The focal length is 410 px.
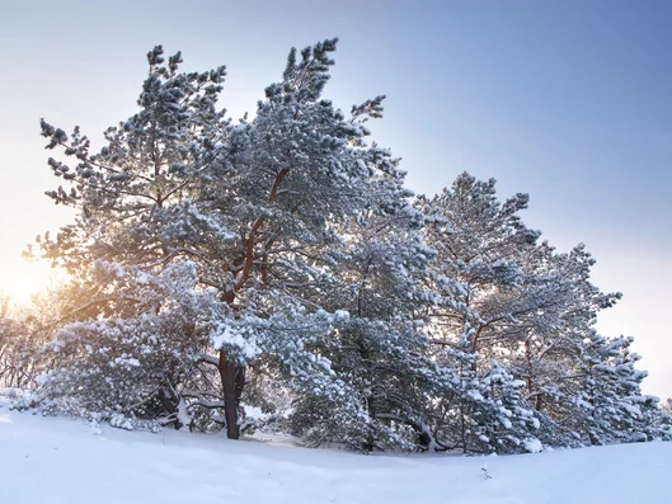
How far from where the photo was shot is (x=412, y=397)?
11237 mm

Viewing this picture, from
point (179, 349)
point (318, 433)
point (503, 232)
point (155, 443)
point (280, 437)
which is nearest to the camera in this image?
point (155, 443)

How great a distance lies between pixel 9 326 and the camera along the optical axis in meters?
8.73

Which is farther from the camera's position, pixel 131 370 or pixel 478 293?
pixel 478 293

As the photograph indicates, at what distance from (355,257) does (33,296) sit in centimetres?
1460

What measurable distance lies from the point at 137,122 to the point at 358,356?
7487 millimetres

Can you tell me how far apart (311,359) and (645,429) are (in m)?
10.9

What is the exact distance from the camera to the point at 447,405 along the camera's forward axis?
10659 millimetres

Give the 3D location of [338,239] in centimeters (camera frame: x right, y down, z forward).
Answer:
(6, -31, 1020)

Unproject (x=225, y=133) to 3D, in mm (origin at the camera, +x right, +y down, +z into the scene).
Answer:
(-2668, -2849, 9918)

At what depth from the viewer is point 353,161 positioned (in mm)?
9015

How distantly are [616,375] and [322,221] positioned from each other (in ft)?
31.0

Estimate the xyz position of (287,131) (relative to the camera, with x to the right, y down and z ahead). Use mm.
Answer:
(-978, -2437, 8342)

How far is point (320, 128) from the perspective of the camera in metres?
8.67

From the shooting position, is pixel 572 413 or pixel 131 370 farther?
pixel 572 413

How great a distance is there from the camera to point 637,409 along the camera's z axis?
11017 millimetres

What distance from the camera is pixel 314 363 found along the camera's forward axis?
309 inches

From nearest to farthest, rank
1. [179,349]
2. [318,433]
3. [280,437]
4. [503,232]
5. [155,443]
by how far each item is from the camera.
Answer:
[155,443] < [179,349] < [318,433] < [280,437] < [503,232]

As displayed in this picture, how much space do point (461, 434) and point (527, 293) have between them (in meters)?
5.46

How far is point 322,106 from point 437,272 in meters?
7.17

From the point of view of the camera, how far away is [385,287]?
10785 millimetres

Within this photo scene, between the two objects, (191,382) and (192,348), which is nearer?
(192,348)

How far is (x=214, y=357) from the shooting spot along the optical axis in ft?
32.4
